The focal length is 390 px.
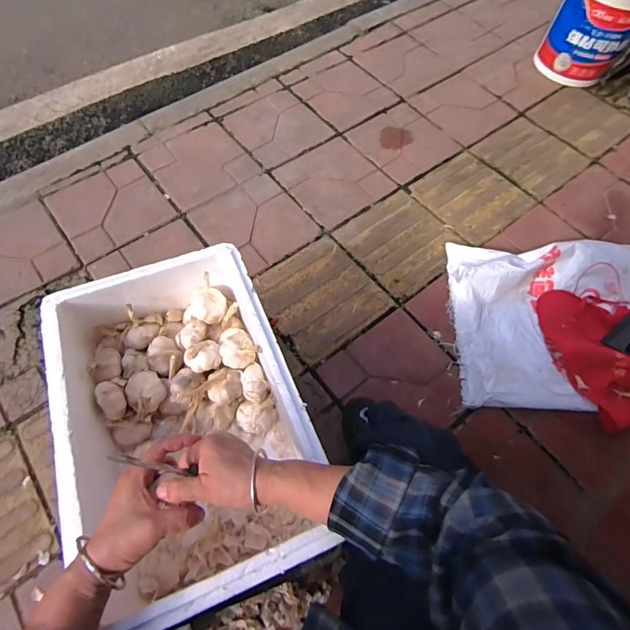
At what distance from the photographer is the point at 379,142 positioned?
1.347 metres

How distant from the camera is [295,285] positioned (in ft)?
3.531

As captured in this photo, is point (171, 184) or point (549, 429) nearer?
point (549, 429)

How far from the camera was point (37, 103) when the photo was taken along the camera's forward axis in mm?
1409

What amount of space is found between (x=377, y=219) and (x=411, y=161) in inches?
11.06

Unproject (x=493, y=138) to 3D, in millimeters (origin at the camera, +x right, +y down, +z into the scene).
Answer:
(615, -612, 1374)

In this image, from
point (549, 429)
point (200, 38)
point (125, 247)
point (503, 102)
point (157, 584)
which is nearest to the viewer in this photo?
point (157, 584)

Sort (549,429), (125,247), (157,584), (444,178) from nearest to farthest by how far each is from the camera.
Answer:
(157,584), (549,429), (125,247), (444,178)

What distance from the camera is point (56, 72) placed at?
1513mm

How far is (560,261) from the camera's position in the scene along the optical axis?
106.7 cm

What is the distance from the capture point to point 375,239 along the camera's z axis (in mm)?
1153

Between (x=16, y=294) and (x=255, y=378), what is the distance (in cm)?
85.1

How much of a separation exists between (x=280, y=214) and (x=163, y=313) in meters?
0.624

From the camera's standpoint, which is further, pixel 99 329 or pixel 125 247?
pixel 125 247

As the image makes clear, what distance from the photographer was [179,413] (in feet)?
2.016

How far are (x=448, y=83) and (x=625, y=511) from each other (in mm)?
1434

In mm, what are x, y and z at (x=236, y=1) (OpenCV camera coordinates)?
(-359, -1427, 1754)

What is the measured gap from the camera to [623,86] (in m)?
1.541

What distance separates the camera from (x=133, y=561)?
0.366 metres

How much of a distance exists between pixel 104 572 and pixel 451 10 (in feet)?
7.229

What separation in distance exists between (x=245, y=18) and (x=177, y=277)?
5.551 ft

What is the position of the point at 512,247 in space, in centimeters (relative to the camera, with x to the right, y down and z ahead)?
(56.9, -19.6, 115.7)

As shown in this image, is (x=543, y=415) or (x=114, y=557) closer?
(x=114, y=557)
